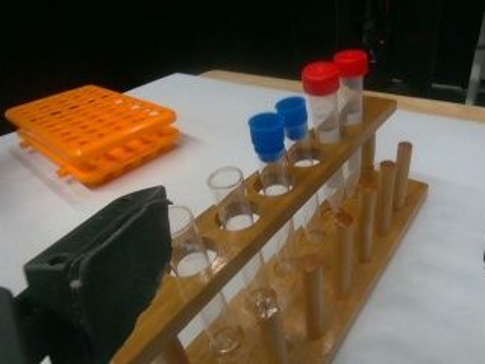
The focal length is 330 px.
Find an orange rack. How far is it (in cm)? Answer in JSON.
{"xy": [99, 131], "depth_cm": 37.0}
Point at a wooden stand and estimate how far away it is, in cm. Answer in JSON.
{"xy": [185, 293], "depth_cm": 12.1}
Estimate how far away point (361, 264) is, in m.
0.21
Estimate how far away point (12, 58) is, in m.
0.80
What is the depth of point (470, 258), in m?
0.22
